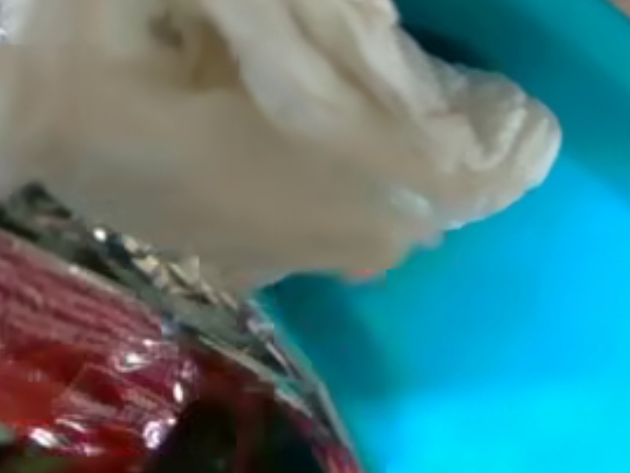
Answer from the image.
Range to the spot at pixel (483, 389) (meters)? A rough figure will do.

about 0.12 m

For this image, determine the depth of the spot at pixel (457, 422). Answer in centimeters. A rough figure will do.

about 13 cm

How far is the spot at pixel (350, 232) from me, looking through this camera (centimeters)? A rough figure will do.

about 8 cm

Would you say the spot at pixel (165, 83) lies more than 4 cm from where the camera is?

yes

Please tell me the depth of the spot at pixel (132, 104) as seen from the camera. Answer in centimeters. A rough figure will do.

about 7 cm

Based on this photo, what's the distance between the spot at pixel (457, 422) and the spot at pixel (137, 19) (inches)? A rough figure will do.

about 3 in

